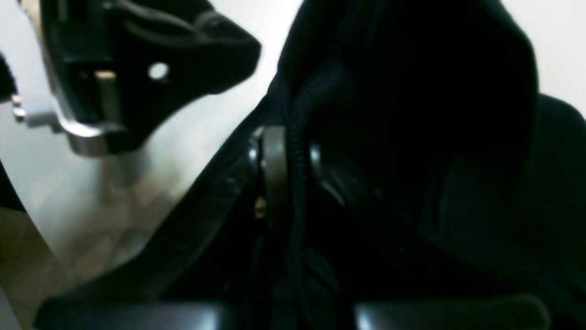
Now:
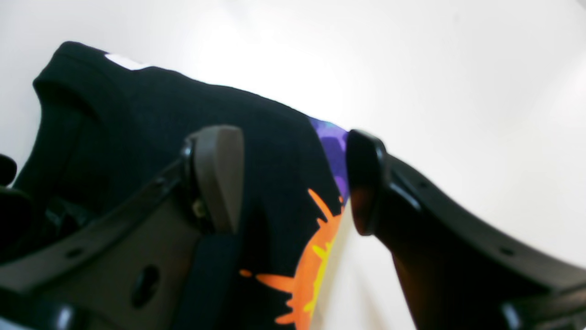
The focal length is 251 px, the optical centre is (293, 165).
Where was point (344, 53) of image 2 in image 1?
[540, 20]
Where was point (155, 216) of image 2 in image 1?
on the gripper
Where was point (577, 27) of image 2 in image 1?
out of view
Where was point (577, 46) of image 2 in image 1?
out of view
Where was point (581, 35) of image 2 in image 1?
out of view
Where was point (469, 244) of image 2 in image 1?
on the gripper
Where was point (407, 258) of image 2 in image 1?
on the gripper
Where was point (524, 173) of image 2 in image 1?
out of view
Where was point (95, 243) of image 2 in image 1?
on the gripper
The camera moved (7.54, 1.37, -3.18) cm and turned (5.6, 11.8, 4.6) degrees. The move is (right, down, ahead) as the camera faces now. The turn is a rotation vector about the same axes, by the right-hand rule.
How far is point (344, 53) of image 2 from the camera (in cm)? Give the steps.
In image 1: (540, 20)
Lens distortion: small
Without the rotation = (540, 20) rotated by (-5.6, -11.8, -4.6) degrees = (438, 56)
Disparity in x = 438 - 344 = 94 px
Pixels from centre = 438 - 293 = 145 px
Depth = (focal length * move right - pixels from centre * move ahead) / disparity = (251 * 7.54 - 145 * (-3.18)) / 94 = (1892.54 - (-461.1)) / 94 = 2353.64 / 94 = 25.0 cm
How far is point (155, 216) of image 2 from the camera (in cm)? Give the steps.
In image 1: it moves with the camera, so can't triangulate
Depth ~ 6.9 cm
